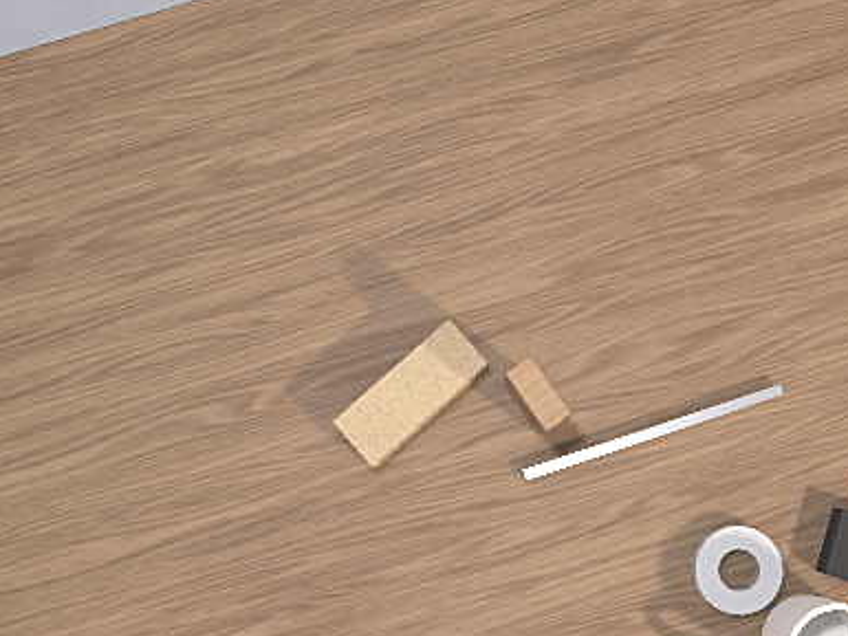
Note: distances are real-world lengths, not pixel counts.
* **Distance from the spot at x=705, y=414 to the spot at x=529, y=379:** 19 cm
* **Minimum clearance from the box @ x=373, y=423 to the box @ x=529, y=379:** 2 cm
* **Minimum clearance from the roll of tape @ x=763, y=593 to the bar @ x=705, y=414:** 8 cm
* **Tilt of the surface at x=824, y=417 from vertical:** 90 degrees
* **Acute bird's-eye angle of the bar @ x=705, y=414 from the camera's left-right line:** 18 degrees
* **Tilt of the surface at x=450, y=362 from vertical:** 90 degrees
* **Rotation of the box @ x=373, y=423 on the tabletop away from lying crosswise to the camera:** 41 degrees
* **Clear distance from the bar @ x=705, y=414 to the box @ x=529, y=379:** 2 cm
